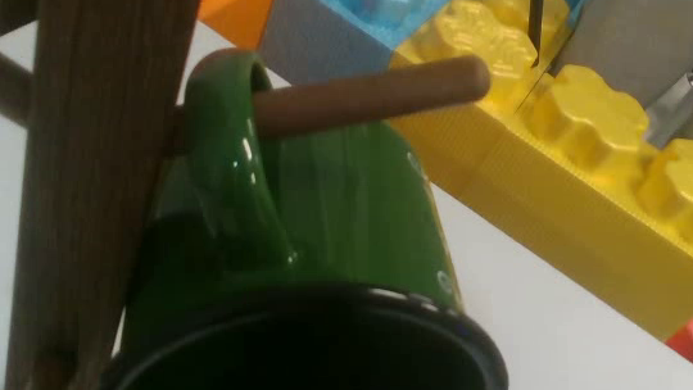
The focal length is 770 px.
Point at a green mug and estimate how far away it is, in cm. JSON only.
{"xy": [295, 302], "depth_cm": 14.5}
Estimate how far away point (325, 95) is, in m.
0.148
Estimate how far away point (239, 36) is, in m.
0.839
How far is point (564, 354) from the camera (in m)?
0.527
